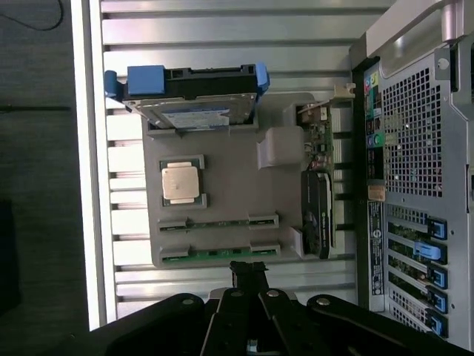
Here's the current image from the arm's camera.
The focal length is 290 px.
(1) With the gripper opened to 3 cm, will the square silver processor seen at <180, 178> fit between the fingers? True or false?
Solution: False
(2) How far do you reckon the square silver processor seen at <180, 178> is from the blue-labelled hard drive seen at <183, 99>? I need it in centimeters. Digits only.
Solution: 14.6
